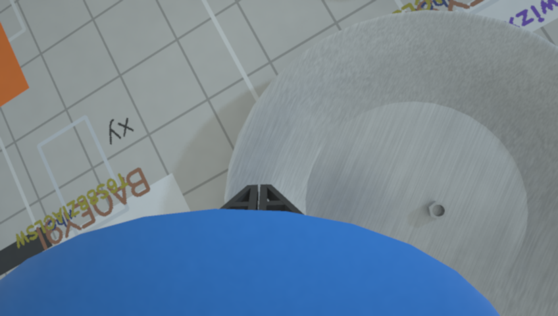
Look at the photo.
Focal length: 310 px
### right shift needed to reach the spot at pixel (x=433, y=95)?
yes

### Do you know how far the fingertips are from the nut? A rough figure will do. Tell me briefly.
135 mm.

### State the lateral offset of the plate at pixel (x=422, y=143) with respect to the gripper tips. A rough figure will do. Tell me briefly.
Best guess: 97 mm right.

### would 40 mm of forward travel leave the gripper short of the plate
yes

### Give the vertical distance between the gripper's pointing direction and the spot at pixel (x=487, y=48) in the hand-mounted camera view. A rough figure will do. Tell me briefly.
You need 34 mm up.

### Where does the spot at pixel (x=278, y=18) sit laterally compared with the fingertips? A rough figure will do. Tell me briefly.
9 mm right, more or less.

